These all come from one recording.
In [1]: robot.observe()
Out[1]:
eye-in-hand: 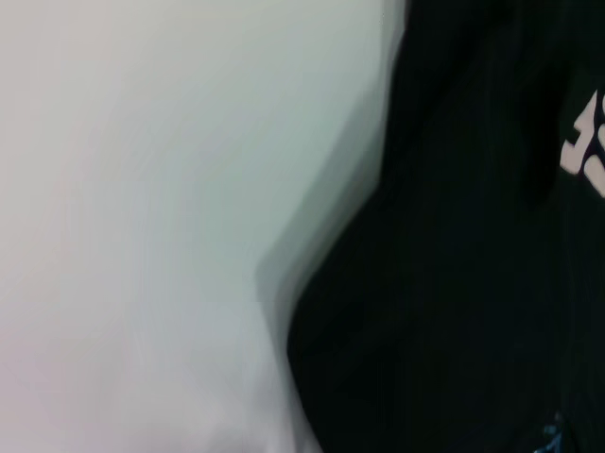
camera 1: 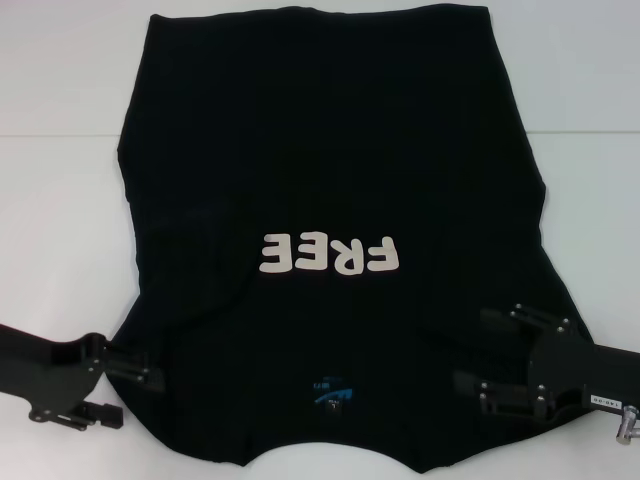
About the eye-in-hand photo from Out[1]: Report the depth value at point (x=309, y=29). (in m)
0.181 metres
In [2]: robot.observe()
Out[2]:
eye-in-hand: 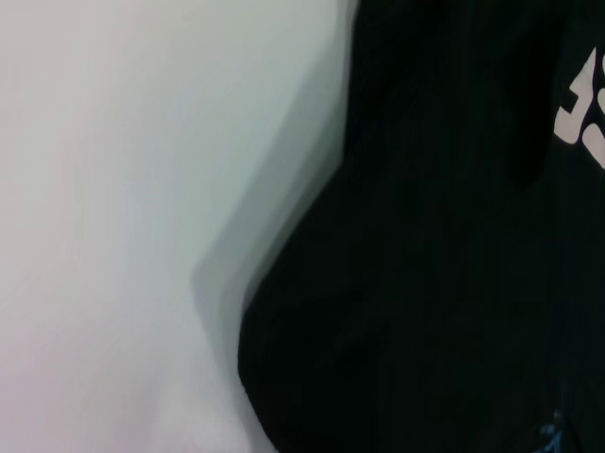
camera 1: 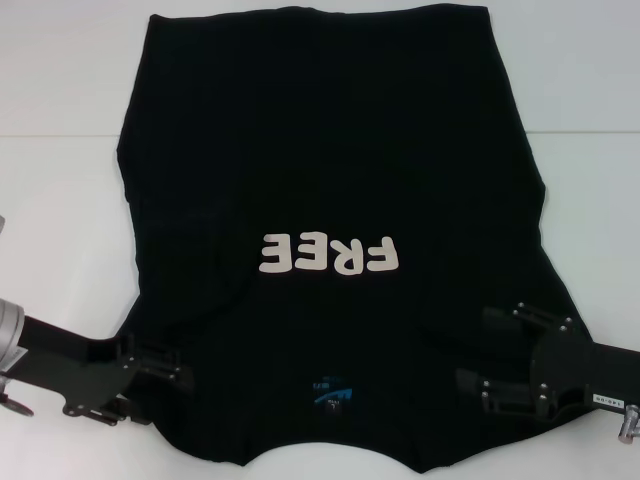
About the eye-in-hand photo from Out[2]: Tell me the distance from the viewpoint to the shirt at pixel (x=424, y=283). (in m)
0.200 metres
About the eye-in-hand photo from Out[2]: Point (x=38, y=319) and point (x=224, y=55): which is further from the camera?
Point (x=224, y=55)
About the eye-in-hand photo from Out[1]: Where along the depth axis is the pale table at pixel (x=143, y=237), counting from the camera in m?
0.150 metres
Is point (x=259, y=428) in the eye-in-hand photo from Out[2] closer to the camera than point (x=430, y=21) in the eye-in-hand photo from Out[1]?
Yes
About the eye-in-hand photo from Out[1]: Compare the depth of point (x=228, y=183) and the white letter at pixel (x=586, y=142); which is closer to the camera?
Point (x=228, y=183)
